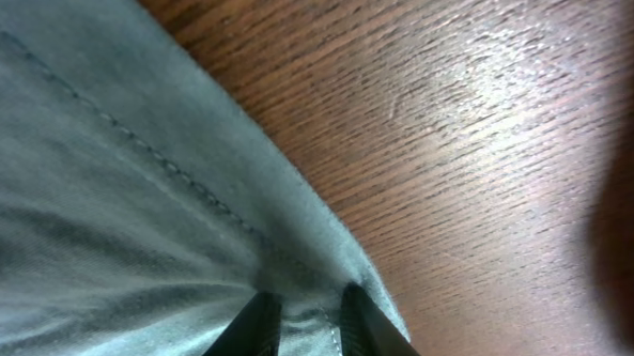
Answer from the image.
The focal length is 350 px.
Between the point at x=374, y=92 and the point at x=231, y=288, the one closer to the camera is the point at x=374, y=92.
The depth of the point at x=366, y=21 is 5.6 cm.
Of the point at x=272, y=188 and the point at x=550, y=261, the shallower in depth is the point at x=272, y=188.
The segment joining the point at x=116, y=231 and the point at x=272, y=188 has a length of 3.6 cm.
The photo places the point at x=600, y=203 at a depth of 9.0 cm.
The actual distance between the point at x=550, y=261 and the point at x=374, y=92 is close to 8.1 cm.
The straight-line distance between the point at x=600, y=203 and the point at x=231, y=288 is 9.8 cm.
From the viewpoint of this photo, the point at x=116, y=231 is 7.5 cm away.
